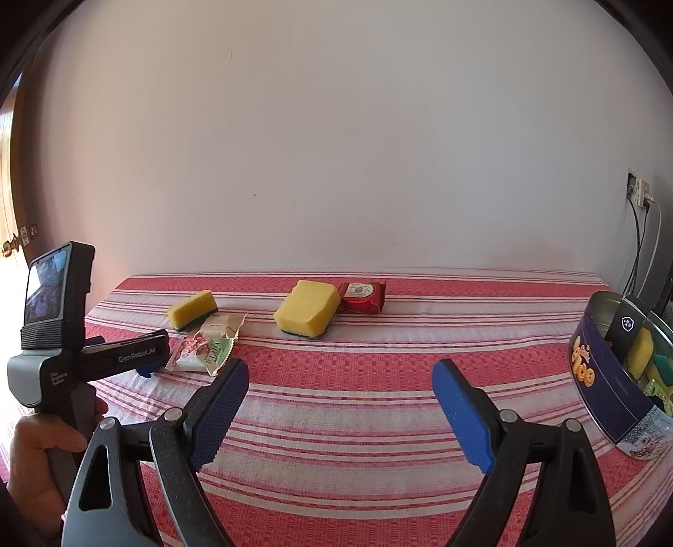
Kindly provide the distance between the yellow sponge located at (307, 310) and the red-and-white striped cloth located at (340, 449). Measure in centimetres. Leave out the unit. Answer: 16.1
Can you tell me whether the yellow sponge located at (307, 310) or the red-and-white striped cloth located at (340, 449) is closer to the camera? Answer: red-and-white striped cloth
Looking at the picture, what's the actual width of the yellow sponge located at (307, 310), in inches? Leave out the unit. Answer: 2.4
